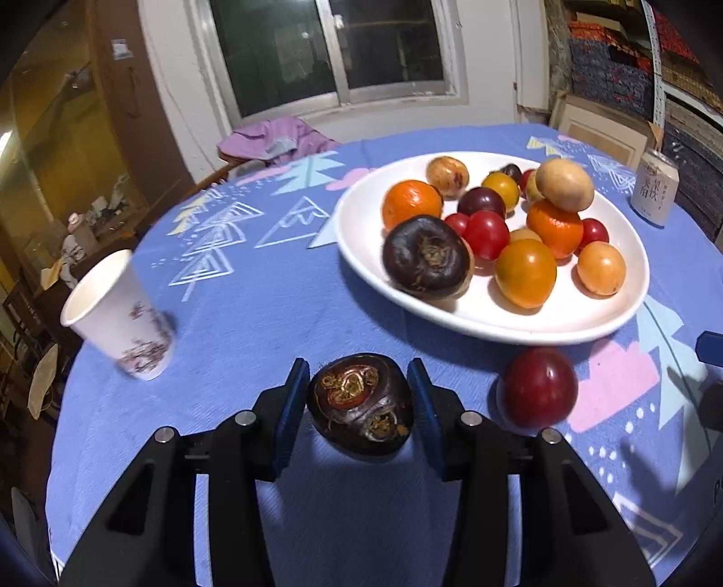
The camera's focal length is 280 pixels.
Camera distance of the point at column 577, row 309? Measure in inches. Approximately 5 in.
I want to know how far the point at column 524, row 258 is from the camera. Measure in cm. About 13 cm from the camera.
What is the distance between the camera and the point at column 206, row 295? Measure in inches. The camera is 9 in from the point at column 206, row 295.
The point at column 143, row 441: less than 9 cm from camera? No.
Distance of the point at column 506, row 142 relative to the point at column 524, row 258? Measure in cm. It's about 39 cm.
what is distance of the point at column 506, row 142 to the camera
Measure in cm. 38 cm, roughly.
